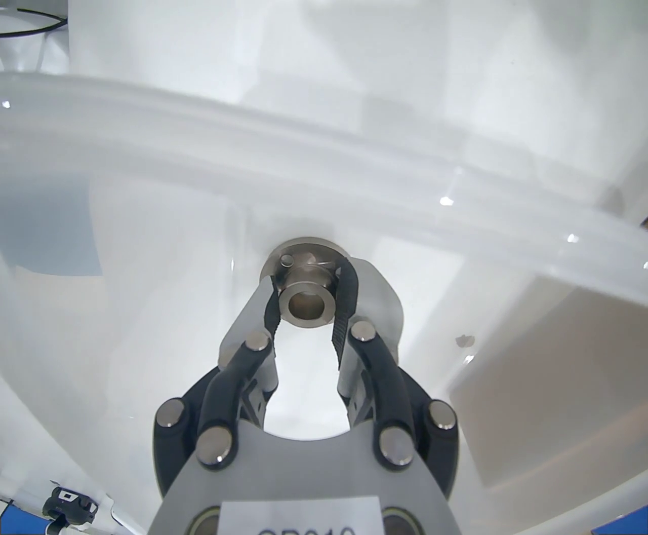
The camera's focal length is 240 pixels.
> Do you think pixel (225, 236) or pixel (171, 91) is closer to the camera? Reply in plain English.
pixel (171, 91)
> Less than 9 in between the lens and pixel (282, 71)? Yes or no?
Yes
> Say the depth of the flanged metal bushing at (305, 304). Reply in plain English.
It's about 5.0 in away.
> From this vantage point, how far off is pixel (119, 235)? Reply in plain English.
5.4 in from the camera.
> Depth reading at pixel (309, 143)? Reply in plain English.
4.2 in from the camera.
